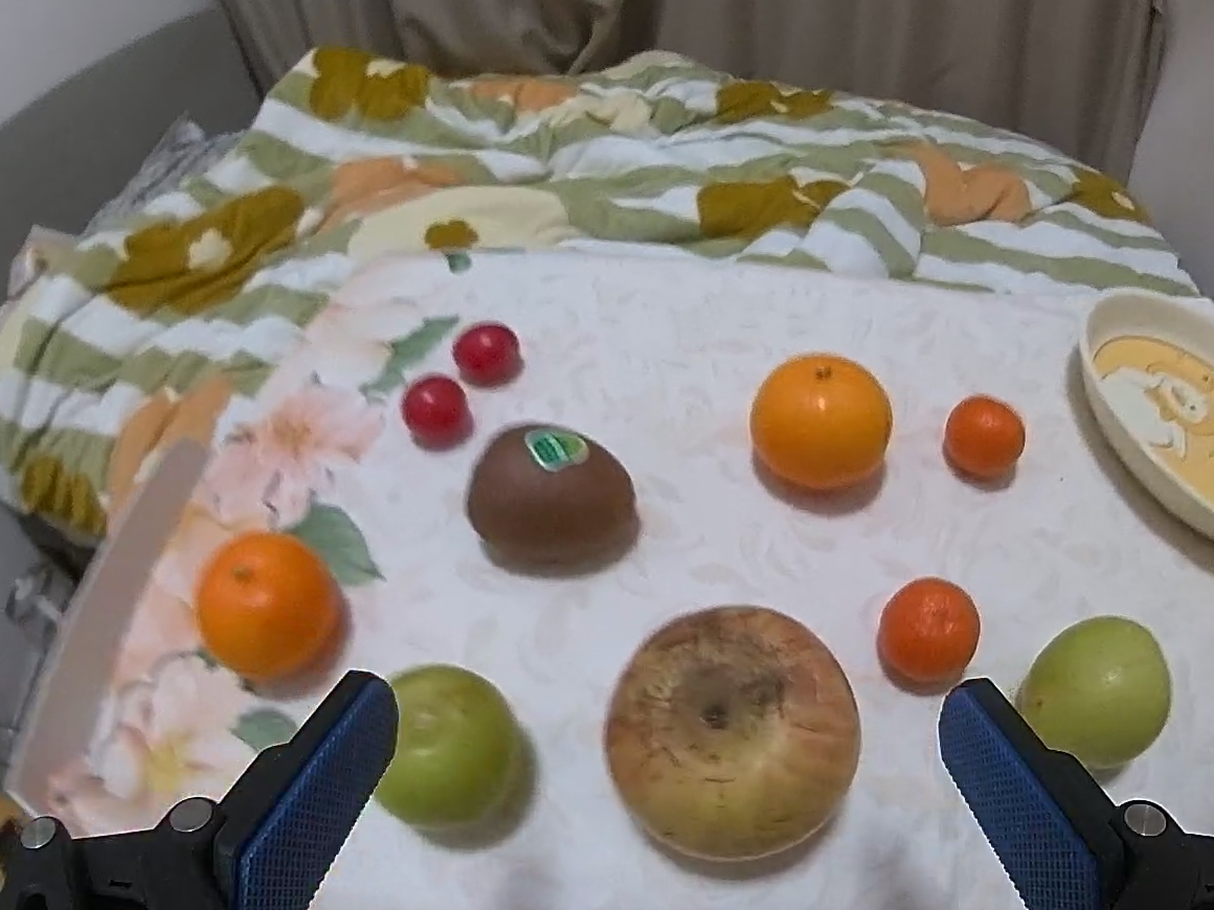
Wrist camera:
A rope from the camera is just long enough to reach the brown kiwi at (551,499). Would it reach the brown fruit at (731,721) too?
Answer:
Yes
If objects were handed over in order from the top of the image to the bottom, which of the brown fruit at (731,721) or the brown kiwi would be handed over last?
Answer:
The brown fruit
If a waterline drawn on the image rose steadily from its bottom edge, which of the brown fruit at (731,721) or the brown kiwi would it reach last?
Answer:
The brown kiwi
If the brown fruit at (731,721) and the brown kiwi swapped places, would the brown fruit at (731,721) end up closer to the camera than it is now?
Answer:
No
